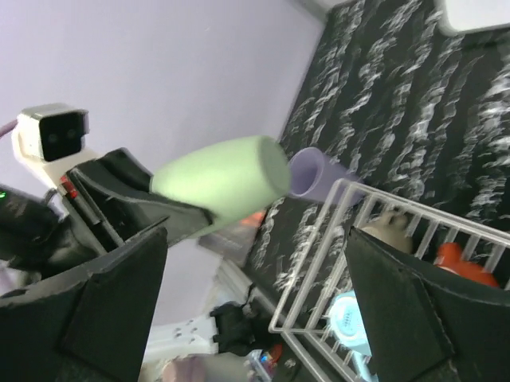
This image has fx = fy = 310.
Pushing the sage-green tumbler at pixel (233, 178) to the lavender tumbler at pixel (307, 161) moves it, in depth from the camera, farther
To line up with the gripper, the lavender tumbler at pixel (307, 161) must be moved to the left in this image.
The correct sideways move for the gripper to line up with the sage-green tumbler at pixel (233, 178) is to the left.
